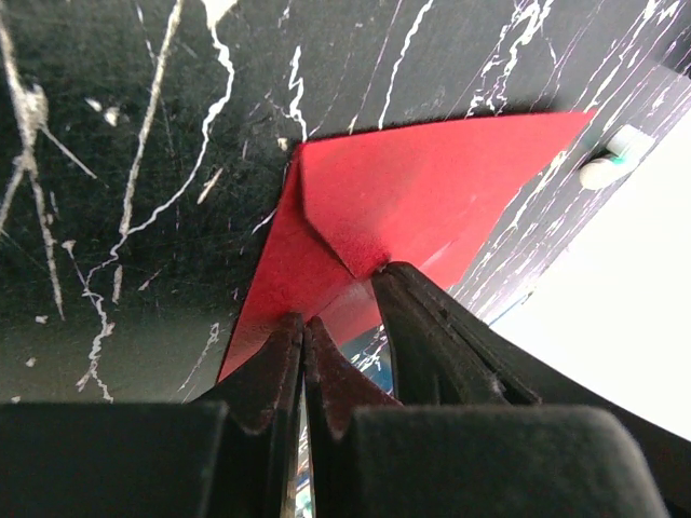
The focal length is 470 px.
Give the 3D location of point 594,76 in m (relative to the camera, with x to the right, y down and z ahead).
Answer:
(0.102, -0.075, 0.199)

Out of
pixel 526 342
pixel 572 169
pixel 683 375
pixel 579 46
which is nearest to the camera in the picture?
pixel 579 46

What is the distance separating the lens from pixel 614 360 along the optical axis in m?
0.747

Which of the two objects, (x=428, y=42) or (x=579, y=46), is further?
(x=579, y=46)

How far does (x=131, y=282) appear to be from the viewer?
0.272 ft

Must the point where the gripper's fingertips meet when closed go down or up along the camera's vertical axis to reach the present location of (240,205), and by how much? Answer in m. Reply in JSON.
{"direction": "up", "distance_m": 0.030}

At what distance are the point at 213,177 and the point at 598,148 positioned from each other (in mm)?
311

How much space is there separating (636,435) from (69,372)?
14.1 centimetres

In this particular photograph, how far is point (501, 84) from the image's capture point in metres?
0.139

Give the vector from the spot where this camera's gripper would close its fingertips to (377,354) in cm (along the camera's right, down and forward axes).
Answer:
(3.3, 3.8, 13.5)

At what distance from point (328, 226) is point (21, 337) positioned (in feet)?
0.232

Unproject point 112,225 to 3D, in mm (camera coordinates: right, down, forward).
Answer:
(-37, -5, 71)

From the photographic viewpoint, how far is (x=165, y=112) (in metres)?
0.064

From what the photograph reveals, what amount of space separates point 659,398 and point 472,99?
2.523 feet

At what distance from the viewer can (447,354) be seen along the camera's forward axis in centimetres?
14.3

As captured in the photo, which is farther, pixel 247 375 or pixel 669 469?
pixel 669 469

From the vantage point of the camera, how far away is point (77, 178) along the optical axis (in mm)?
61

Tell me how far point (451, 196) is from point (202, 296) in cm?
10.1

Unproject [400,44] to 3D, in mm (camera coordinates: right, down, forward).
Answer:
(10, -42, 92)

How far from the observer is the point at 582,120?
217 mm

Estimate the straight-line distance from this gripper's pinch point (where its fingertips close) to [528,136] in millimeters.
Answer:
112

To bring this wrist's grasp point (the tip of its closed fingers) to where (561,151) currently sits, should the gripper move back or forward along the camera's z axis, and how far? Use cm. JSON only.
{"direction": "forward", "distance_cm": 10.8}

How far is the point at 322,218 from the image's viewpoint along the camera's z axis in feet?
0.374

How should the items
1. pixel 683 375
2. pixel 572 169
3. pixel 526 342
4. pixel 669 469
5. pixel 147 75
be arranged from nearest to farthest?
pixel 147 75
pixel 669 469
pixel 572 169
pixel 683 375
pixel 526 342

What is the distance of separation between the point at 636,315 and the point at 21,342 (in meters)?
0.787

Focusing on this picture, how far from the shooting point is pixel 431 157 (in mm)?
135
